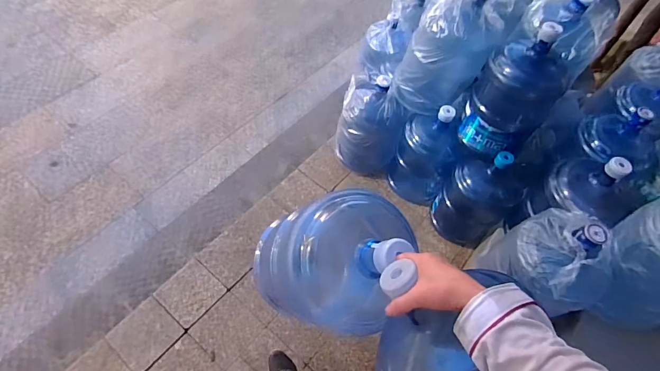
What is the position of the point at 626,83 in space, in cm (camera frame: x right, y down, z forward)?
(117.4, -40.3, 154.1)

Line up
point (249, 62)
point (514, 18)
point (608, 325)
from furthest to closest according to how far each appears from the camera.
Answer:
point (249, 62) > point (514, 18) > point (608, 325)

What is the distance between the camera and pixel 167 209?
1.840 meters

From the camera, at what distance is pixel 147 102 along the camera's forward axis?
222.0 centimetres

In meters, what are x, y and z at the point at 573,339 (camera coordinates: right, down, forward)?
(0.757, 0.478, 1.212)

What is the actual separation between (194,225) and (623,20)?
2.443 m

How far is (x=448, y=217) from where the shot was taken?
62.66 inches

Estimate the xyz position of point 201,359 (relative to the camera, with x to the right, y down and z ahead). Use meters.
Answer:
(-0.449, 0.610, 1.364)

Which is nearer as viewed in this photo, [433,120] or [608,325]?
[608,325]

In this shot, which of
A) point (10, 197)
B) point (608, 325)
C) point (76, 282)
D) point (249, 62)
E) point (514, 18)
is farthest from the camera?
point (249, 62)

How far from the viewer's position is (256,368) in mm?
1389

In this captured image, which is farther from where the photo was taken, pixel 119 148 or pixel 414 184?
pixel 119 148

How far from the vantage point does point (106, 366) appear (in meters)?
1.321

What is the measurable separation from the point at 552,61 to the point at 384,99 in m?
0.573

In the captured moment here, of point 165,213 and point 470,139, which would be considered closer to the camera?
point 470,139

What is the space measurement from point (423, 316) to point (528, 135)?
112.5cm

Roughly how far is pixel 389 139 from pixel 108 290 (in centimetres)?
134.8

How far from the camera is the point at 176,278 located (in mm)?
1509

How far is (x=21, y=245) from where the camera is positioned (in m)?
1.711

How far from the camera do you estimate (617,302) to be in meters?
1.111

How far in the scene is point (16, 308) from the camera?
1.582 metres

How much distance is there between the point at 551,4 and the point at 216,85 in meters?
1.751

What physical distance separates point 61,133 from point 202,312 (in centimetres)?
136.3
